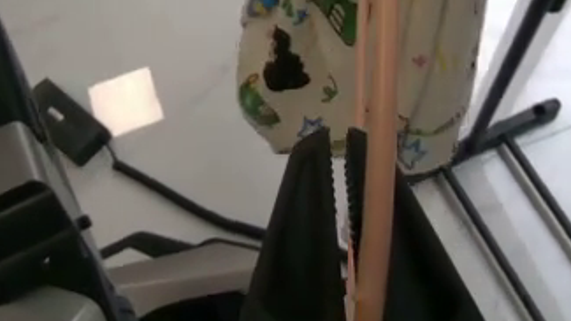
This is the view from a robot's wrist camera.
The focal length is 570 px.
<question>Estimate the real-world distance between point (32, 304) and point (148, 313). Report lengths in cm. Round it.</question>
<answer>Approximately 50 centimetres.</answer>
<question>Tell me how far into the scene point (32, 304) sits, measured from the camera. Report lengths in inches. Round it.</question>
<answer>Approximately 14 inches.</answer>
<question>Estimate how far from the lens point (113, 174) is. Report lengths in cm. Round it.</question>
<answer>Approximately 118 centimetres.</answer>
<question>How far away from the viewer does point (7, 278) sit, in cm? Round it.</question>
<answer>Approximately 37 centimetres.</answer>
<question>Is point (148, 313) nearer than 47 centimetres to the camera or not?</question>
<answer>No.</answer>
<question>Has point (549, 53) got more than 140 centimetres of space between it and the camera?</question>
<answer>No.</answer>
